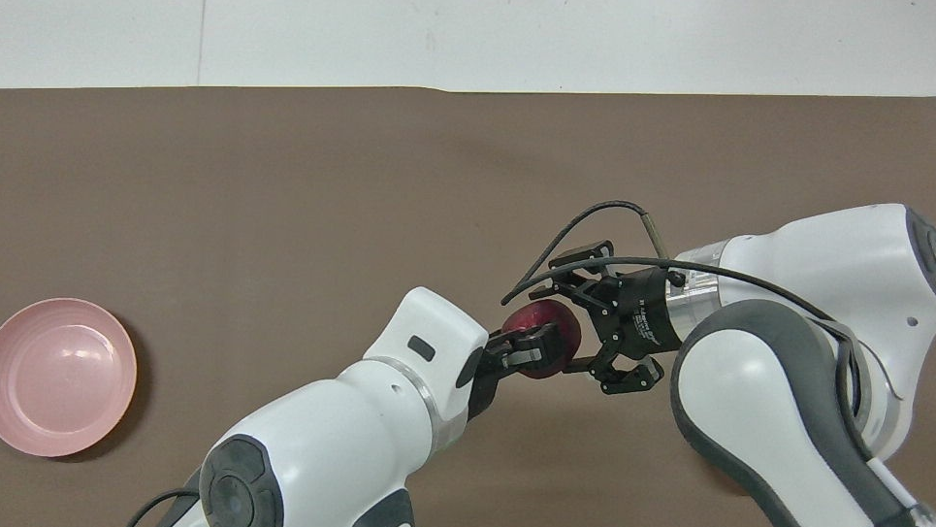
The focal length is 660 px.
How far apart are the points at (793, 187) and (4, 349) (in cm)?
107.6
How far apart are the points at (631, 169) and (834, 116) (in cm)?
29.7
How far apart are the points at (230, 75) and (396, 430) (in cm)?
72.0
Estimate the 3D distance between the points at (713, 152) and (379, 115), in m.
0.467
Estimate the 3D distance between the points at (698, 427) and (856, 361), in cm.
10.4
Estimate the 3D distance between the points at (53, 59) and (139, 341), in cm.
43.4
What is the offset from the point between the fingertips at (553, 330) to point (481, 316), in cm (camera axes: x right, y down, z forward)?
-7.4, -2.3, 19.7
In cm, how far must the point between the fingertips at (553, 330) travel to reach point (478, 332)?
24.5
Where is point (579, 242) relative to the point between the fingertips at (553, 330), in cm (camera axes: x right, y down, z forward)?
5.9, -12.5, 21.0
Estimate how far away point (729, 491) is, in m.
0.858
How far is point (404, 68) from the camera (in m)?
0.937
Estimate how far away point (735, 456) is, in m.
0.381
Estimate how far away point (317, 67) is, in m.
0.936
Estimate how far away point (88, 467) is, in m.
0.850
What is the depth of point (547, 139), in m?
0.915
